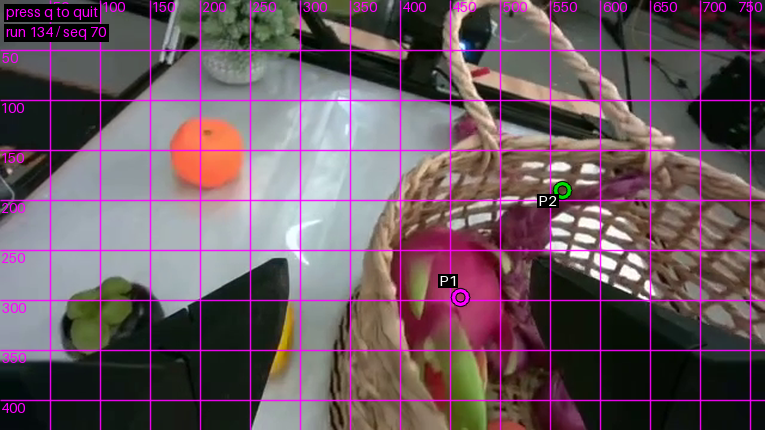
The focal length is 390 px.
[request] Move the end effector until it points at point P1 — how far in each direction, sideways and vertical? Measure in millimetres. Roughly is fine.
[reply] 40 mm to the right, 82 mm down.
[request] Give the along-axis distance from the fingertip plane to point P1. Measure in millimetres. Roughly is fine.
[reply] 116 mm.
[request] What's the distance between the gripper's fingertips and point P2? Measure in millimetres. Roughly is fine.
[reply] 223 mm.
